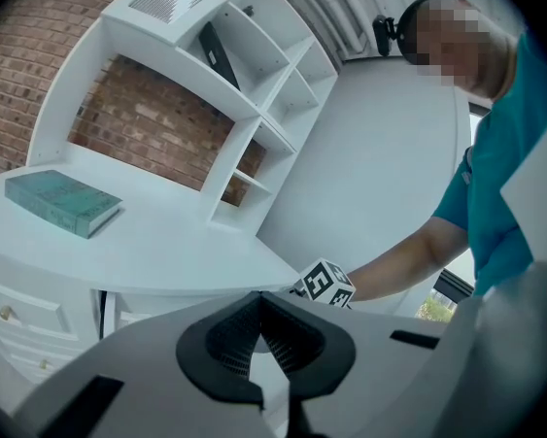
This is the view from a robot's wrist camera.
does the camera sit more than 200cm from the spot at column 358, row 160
no

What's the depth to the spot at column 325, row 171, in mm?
Approximately 993mm.

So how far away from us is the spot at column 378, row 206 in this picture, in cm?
74.1cm or so.

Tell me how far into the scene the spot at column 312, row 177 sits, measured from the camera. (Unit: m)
Maybe 1.048m.

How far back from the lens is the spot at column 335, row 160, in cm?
Roughly 96.3cm from the viewpoint.

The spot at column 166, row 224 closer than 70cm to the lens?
yes

